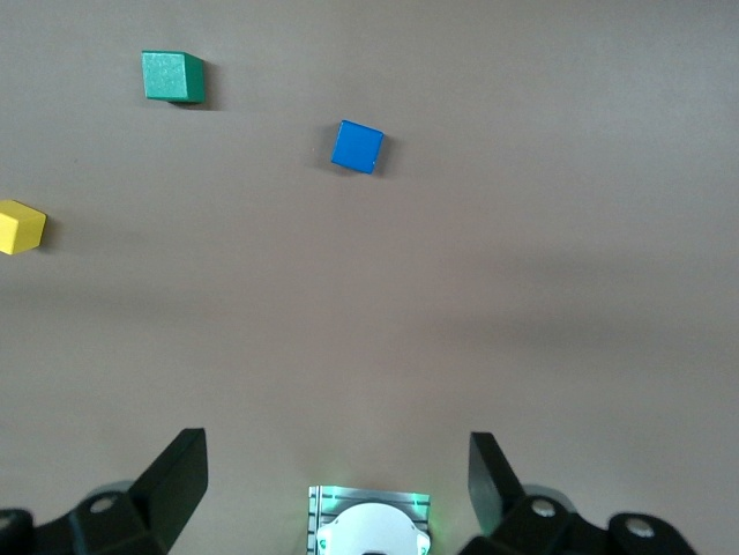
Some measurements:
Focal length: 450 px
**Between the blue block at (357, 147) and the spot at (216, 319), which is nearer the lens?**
the blue block at (357, 147)

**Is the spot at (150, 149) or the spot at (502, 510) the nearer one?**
the spot at (502, 510)

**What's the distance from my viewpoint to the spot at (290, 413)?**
675 millimeters

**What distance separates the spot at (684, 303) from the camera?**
609 millimeters

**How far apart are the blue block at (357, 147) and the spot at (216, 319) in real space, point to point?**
316 millimeters

